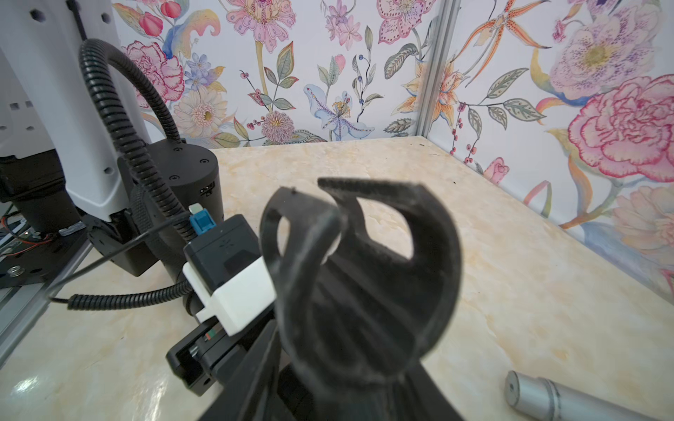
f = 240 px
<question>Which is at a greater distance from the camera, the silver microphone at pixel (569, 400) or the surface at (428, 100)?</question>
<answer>The surface at (428, 100).</answer>
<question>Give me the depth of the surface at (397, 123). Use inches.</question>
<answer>28.8 in.</answer>
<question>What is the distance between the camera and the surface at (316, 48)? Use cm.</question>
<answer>58.4 cm.</answer>
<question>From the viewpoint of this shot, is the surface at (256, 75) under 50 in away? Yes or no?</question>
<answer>Yes.</answer>
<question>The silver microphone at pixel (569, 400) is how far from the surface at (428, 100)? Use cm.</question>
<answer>66.9 cm.</answer>
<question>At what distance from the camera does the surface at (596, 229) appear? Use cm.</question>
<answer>37.3 cm.</answer>
